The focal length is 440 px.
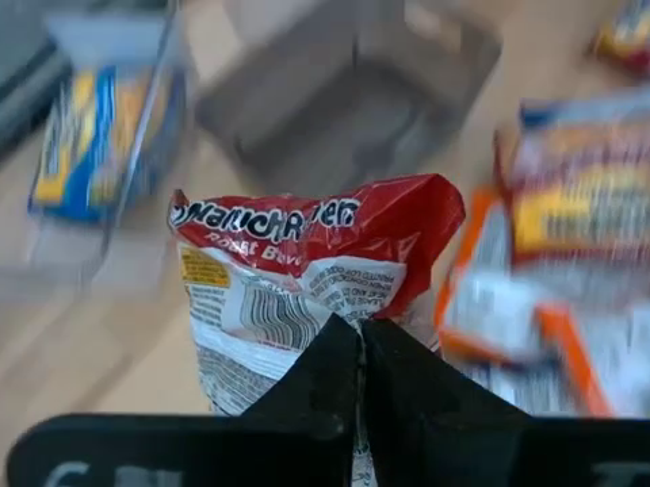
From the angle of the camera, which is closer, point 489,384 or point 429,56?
point 489,384

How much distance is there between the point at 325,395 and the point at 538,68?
44.1 centimetres

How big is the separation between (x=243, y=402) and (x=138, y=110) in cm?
33.2

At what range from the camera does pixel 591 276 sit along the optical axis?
0.974ft

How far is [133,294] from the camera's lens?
0.351 m

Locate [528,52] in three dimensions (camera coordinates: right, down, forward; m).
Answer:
(0.192, -0.181, 0.418)

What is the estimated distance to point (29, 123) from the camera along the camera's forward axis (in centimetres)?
40.3

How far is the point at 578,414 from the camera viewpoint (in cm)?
26.4

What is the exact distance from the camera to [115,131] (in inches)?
14.87

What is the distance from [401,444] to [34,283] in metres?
0.389

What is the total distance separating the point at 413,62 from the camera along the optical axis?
42.2 cm

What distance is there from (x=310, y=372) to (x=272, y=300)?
0.166 ft

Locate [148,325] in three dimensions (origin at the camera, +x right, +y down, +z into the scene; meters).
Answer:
(-0.140, 0.065, 0.341)

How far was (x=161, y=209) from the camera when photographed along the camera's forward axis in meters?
0.377

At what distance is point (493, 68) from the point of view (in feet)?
1.362

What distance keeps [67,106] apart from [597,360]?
46.6cm

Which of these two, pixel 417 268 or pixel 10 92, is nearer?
pixel 417 268

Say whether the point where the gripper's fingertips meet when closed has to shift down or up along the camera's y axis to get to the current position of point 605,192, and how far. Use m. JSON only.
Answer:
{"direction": "up", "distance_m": 0.054}

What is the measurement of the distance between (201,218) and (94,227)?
0.290m

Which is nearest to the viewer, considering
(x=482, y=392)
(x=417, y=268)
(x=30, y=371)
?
(x=482, y=392)

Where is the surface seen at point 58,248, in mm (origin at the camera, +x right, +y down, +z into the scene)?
(-229, 4, 367)

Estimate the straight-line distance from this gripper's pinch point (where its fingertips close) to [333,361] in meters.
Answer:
0.035

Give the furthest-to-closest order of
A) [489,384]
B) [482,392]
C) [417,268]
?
[489,384]
[417,268]
[482,392]

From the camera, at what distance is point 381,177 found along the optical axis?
0.377 meters

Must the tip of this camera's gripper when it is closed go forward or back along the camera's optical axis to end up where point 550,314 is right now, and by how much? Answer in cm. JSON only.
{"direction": "forward", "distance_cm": 17.4}

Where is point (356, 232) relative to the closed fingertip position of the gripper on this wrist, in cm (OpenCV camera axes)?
(0.1, -2.3, 0.1)

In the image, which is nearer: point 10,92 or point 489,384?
point 489,384
